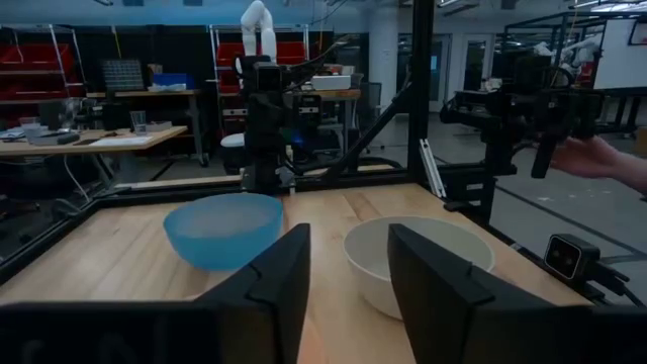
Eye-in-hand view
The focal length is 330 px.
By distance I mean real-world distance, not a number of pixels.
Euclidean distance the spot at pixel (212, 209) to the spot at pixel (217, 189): 10 inches
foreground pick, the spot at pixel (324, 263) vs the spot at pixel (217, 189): the spot at pixel (324, 263)
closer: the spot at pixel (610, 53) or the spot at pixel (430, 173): the spot at pixel (430, 173)
